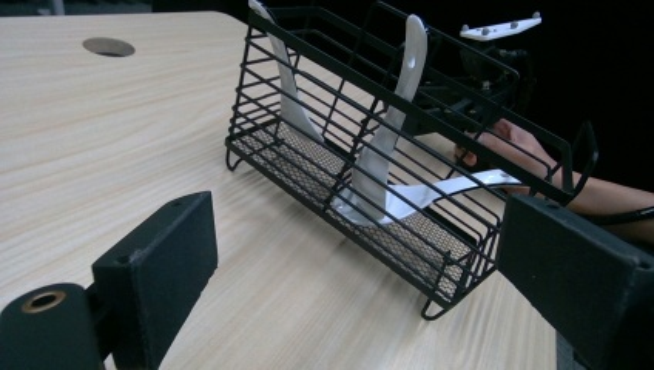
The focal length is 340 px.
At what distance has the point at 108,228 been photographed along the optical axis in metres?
0.21

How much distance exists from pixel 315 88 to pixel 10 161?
32.8cm

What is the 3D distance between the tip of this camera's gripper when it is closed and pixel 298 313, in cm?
12.0

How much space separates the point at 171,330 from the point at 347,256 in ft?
0.62

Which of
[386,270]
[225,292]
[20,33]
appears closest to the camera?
[225,292]

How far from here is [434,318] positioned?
8.89 inches

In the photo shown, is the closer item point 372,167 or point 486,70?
point 372,167

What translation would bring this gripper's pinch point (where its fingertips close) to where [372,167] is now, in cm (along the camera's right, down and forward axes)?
(1.7, -1.8, 8.6)

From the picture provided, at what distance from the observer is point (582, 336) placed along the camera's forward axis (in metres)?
0.07

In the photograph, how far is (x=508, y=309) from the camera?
0.26 meters

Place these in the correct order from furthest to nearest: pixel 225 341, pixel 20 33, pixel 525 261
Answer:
pixel 20 33
pixel 225 341
pixel 525 261

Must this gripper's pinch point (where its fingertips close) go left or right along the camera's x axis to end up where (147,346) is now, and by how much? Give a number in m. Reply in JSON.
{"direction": "left", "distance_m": 0.044}

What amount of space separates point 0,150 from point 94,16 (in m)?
0.28

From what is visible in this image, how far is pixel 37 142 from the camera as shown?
0.24m

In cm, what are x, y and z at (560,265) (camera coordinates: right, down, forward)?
(5.3, 1.8, 7.5)

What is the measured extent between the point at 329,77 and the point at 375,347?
39.0cm

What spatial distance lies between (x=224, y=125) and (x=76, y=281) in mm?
189

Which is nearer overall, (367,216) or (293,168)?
(367,216)

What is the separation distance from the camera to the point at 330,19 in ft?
0.85

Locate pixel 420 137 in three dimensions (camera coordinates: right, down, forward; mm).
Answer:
(123, -63, 443)

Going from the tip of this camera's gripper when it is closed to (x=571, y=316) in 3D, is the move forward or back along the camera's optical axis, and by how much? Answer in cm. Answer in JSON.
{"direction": "back", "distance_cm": 4.2}

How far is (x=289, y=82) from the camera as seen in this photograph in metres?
0.24

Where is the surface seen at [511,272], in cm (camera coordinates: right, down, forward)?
(5.1, 2.4, 9.2)

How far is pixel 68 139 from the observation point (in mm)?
253

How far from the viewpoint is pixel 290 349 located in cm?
18.8

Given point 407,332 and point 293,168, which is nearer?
point 407,332

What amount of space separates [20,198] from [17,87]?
13.6cm
